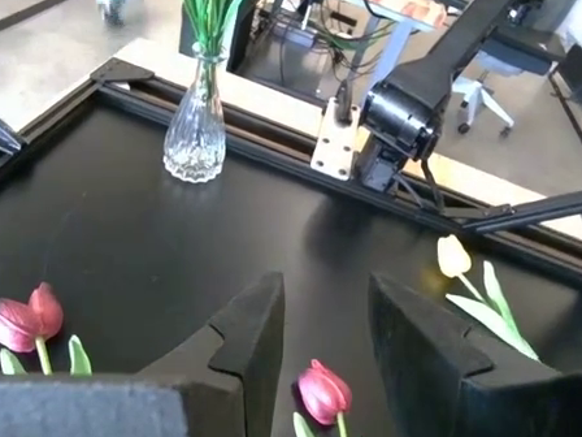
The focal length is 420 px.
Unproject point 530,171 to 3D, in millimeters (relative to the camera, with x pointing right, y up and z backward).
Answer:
(1468, 290, -2558)

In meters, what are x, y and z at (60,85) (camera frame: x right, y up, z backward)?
(-1.066, 0.615, -1.938)

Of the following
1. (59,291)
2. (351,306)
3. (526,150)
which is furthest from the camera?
(526,150)

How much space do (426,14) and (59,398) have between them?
148.9 centimetres

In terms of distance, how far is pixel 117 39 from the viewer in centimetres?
234.8

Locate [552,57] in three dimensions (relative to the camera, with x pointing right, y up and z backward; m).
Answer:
(1.504, 0.921, -2.393)

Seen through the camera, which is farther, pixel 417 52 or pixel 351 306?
pixel 417 52

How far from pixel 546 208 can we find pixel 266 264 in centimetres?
33.7

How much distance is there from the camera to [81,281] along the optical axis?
36.0 cm

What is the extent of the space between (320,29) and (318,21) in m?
0.07

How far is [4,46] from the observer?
202.1 cm

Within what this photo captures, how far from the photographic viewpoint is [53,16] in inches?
91.76

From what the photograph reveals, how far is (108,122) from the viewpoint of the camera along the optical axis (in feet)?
1.66

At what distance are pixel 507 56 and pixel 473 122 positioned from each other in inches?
18.21

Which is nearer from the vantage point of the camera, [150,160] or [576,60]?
[150,160]

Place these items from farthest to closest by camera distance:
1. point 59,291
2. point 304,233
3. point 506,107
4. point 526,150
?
1. point 506,107
2. point 526,150
3. point 304,233
4. point 59,291

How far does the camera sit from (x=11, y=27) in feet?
7.01

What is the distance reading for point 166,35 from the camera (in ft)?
8.29

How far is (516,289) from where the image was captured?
0.51 m

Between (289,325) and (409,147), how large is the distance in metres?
0.24

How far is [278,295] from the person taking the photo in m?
0.09

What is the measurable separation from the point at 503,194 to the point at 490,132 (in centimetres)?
239.4
